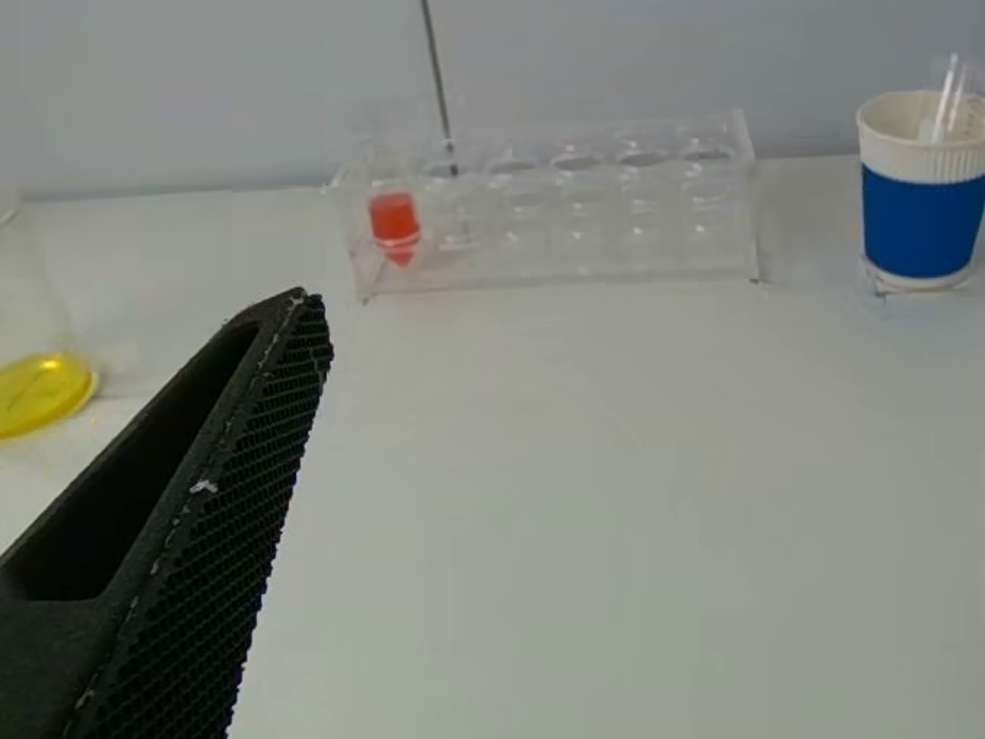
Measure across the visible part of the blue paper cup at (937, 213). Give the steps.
Physical span ≈ 10.8 cm
Opposite edges: (931, 91), (942, 287)
Span in pixels = √((942 − 931)² + (287 − 91)²) = 196 px
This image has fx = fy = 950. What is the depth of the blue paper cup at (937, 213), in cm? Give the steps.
Depth = focal length × physical span ÷ span in pixels = 950 × 10.8 ÷ 196 = 52.3 cm
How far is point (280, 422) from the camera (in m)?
0.109
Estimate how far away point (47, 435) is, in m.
0.476
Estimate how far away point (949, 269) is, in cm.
52.0
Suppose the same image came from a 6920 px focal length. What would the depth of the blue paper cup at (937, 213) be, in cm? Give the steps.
Depth = focal length × physical span ÷ span in pixels = 6920 × 10.8 ÷ 196 = 381.3 cm
